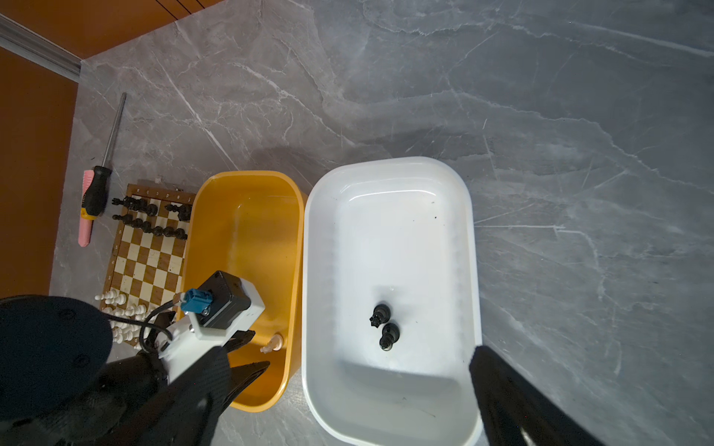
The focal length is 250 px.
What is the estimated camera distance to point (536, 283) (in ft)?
0.819

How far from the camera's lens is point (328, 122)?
0.351 metres

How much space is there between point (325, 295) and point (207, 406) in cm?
21.7

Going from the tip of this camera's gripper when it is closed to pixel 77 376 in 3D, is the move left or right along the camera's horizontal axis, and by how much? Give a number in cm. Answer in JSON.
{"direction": "left", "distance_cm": 13.5}

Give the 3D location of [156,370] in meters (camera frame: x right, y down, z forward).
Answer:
(-0.153, 0.116, 0.200)

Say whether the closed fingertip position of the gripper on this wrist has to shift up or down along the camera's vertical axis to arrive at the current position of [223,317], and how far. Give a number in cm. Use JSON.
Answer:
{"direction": "down", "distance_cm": 2.4}

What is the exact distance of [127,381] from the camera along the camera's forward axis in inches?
7.30

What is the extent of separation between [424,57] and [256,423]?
494mm

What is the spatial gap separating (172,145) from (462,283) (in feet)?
1.660

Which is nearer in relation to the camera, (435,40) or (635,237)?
(635,237)

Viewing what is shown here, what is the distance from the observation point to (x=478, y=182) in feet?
0.914

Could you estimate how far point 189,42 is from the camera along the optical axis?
47.2 cm

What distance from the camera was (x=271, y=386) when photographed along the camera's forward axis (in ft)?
0.949

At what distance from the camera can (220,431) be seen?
346 millimetres

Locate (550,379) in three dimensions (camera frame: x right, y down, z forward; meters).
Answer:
(0.191, 0.146, 0.237)

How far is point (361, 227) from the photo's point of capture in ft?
1.022

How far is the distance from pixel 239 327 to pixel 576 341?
1.006 feet

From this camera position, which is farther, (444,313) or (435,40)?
(435,40)

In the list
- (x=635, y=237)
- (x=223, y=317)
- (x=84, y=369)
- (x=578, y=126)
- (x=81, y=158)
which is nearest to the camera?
(x=84, y=369)

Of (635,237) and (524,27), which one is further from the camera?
(524,27)

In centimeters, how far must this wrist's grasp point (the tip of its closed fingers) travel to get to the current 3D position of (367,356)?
22.4

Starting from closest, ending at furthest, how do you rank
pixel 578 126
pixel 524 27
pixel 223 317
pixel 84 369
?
pixel 84 369 → pixel 223 317 → pixel 578 126 → pixel 524 27

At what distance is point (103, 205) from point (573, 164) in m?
0.743

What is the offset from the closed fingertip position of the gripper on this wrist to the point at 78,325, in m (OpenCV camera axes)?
(-0.148, 0.007, 0.044)

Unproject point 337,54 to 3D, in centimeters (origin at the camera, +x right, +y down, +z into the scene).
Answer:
(-1.6, -21.6, 36.1)

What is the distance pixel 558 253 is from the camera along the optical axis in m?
0.247

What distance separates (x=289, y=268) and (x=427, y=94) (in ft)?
0.900
